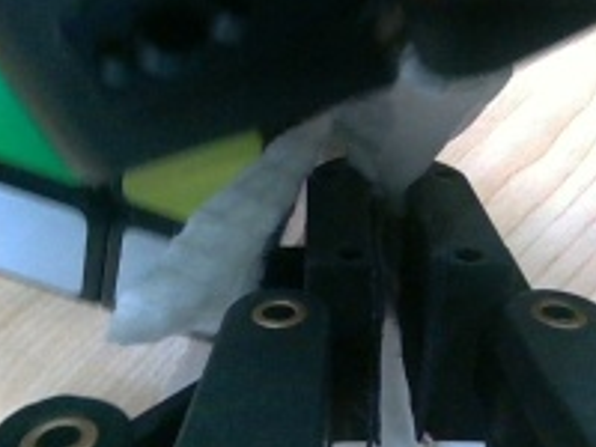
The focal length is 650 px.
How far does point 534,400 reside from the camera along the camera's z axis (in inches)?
2.91

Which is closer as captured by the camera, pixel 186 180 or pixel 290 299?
pixel 186 180

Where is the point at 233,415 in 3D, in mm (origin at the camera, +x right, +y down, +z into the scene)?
(-7, 20, 69)

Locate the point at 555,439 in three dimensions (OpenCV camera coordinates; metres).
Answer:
(0.027, 0.023, 0.069)

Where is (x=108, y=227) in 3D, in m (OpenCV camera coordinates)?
(-0.019, 0.000, 0.066)

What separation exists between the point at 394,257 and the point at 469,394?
1.15 inches

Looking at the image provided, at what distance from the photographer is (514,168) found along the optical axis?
220mm

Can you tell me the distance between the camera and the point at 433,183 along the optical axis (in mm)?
114

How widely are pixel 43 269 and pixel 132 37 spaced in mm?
40

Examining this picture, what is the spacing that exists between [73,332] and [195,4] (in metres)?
0.14

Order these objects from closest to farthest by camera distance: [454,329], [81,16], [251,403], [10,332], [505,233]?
[81,16] < [251,403] < [454,329] < [10,332] < [505,233]

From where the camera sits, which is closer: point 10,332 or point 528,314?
point 528,314

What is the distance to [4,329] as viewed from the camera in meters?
0.17

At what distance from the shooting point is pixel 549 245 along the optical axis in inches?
7.82

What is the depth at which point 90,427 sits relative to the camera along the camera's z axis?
0.07 meters

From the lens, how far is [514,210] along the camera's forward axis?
0.21 meters

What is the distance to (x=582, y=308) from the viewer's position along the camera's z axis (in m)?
0.09

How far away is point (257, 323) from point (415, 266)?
0.098 feet

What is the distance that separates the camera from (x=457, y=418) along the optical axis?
0.10m

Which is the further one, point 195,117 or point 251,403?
point 251,403

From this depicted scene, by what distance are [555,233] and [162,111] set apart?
18.2cm

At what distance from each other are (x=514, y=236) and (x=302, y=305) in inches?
5.18

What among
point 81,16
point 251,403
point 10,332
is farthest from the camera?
point 10,332
